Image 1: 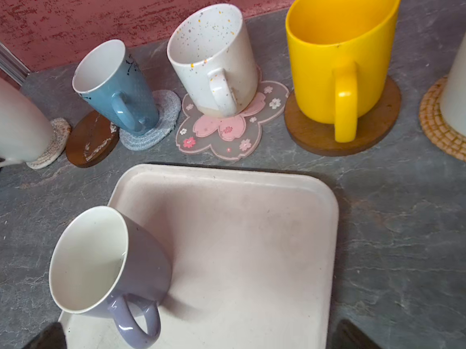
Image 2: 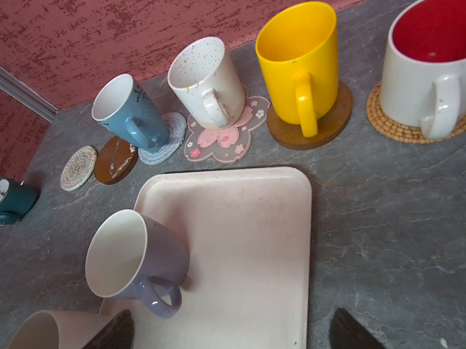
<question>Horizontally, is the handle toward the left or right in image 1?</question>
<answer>left</answer>
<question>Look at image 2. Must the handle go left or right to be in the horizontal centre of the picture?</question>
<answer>left</answer>
